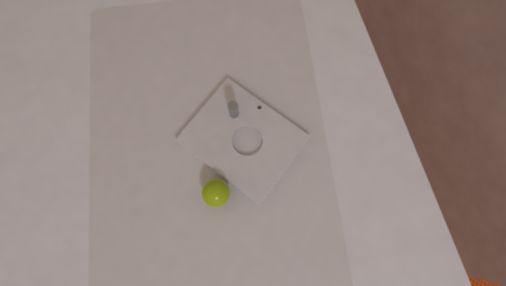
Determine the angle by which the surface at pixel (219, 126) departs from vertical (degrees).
90°.

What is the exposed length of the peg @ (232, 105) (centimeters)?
4 cm.

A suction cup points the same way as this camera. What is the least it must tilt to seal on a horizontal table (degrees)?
14°.

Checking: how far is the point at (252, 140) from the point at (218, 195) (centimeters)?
10 cm.

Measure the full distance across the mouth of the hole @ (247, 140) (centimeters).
5 cm.

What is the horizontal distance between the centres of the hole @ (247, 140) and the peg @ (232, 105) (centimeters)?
5 cm.

